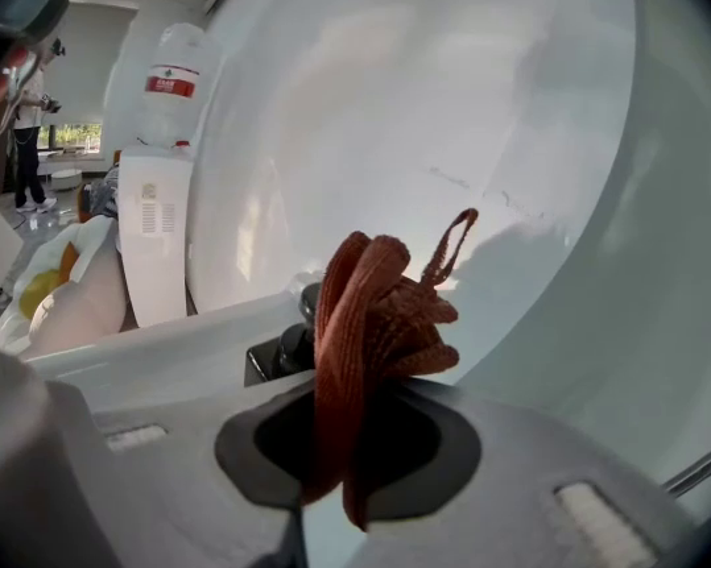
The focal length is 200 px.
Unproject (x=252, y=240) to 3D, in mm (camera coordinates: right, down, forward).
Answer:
(-229, -96, 404)

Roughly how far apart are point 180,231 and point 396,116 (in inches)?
37.19

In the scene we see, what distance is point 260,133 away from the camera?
0.340 m

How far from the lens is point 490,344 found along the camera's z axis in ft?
0.580

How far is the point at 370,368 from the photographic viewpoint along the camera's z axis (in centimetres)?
8.6

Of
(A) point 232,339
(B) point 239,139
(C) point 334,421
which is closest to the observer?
(C) point 334,421

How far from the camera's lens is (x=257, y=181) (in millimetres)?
363

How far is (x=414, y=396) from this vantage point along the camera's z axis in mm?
77

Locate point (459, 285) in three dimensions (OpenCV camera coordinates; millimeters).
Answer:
(103, 2, 186)

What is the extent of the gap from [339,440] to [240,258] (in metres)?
0.495

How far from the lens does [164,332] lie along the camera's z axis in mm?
155

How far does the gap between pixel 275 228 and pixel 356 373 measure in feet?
1.115

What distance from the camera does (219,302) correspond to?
0.619 m

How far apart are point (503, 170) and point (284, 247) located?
1.078 feet

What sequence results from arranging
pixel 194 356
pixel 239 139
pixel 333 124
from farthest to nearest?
pixel 239 139
pixel 333 124
pixel 194 356

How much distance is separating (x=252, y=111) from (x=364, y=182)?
41.6 centimetres

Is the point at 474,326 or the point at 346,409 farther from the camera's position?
the point at 474,326

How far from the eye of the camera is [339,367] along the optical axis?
74mm

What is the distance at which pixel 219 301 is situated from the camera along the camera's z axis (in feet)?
2.023

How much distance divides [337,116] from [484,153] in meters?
0.205

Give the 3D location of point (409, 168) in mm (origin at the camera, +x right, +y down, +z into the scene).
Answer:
(59, -124, 192)

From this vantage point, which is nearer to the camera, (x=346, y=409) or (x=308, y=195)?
(x=346, y=409)

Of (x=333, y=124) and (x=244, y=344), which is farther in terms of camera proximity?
(x=333, y=124)
